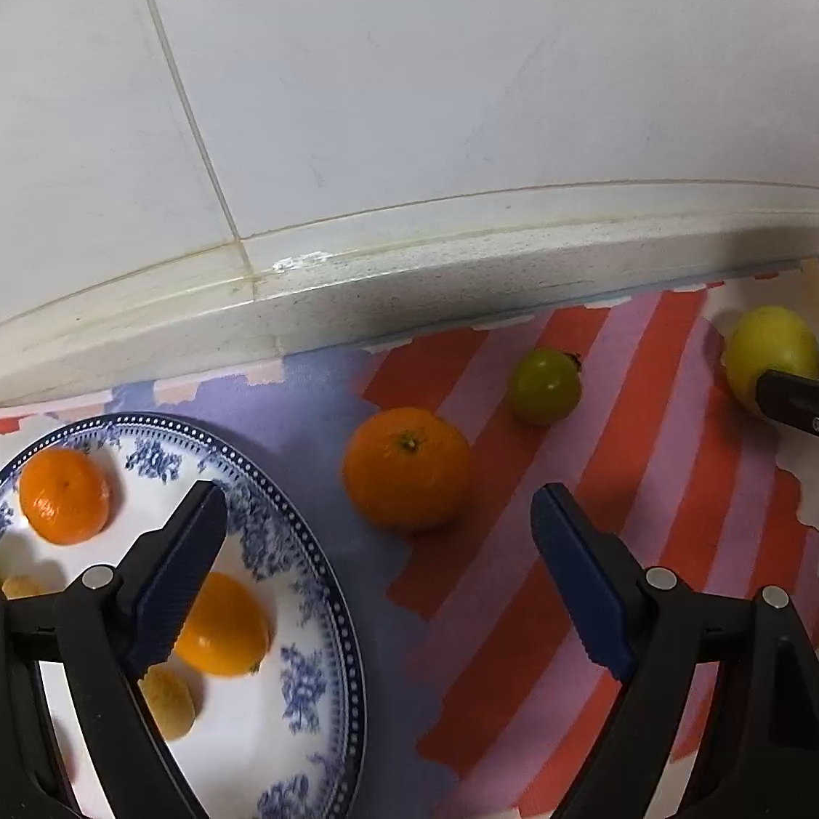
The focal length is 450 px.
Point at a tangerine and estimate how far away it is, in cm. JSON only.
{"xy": [405, 463], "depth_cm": 13.0}
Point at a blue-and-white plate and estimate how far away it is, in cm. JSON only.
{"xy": [272, 745], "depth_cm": 10.0}
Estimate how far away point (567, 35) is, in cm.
10.7
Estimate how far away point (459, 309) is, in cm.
18.4
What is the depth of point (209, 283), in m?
0.169
